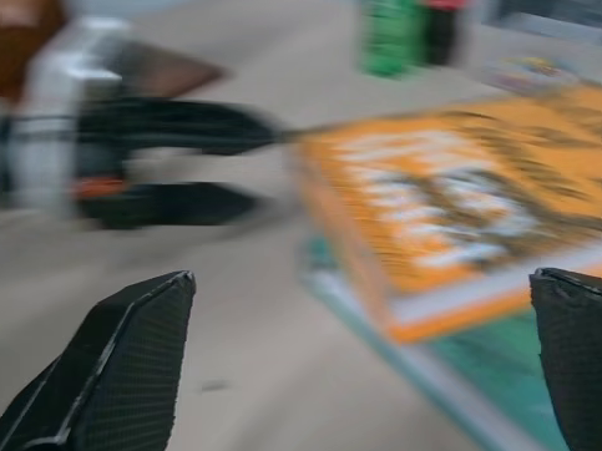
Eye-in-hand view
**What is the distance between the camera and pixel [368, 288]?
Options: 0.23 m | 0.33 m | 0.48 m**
0.23 m

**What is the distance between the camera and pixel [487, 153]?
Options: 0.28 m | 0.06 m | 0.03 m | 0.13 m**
0.28 m

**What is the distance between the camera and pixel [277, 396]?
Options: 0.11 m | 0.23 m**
0.23 m

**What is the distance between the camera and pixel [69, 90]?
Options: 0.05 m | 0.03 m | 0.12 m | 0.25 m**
0.25 m

